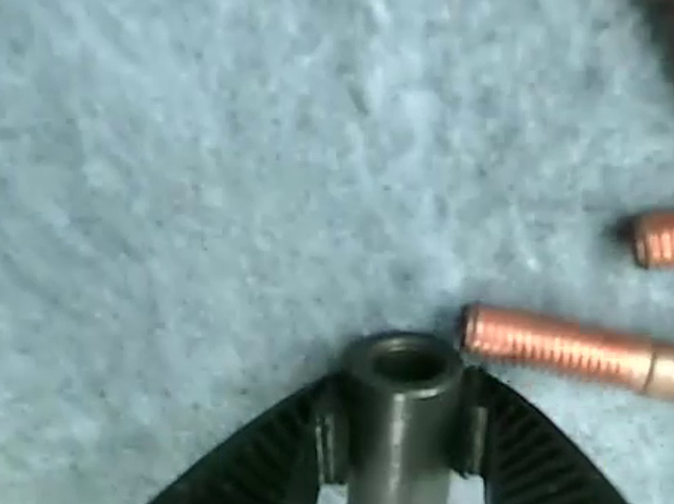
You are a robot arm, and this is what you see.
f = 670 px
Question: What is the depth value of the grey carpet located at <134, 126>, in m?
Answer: 0.116 metres

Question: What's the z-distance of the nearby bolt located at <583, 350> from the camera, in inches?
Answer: 4.4 inches

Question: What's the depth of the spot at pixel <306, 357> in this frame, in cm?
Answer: 13.2 centimetres

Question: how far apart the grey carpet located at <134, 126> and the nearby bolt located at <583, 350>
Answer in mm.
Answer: 84 millimetres

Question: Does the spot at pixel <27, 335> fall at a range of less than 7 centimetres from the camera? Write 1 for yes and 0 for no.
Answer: 0

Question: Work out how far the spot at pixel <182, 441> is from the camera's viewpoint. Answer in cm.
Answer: 14.5 centimetres

